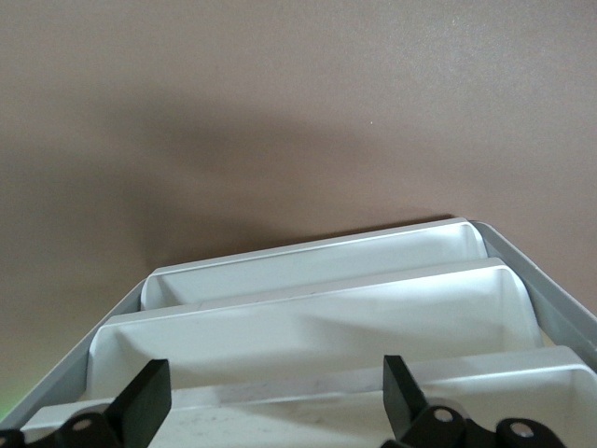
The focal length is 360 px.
What's the distance to the drawer at pixel (x=307, y=321) from the camera position? Reply in plain English.

Around 21.7 cm.

What's the distance to the spot at pixel (x=181, y=394) from the camera position? Reply in plain English.

Close to 16.3 cm.

Can you tell me whether the spot at pixel (x=122, y=231) or the spot at pixel (x=437, y=272) is closer to the camera? Reply in plain English.

The spot at pixel (x=437, y=272), it seems.

which of the spot at pixel (x=19, y=106) and the spot at pixel (x=76, y=351) does the camera see from farther away
Reply in plain English.

The spot at pixel (x=19, y=106), by depth.

Is the spot at pixel (x=15, y=412) more remote from the camera than the spot at pixel (x=556, y=150)? (yes/no)

no

Compute the norm of the vector from the spot at pixel (x=19, y=106) to the drawer at pixel (x=307, y=321). Reply in plain English.

Approximately 26.2 cm.

